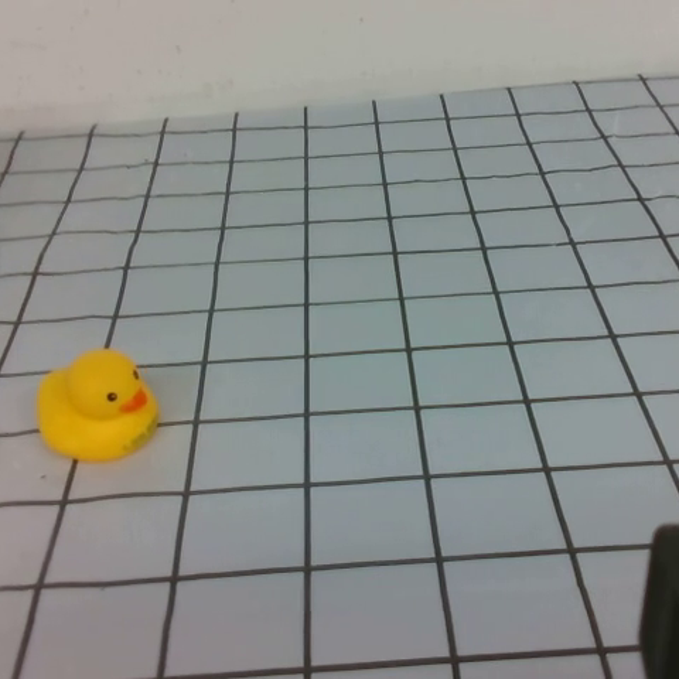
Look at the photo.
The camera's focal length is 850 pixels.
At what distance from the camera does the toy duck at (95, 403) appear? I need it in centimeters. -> ~29.2 centimeters
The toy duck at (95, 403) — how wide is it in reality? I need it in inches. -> ~1.6 inches
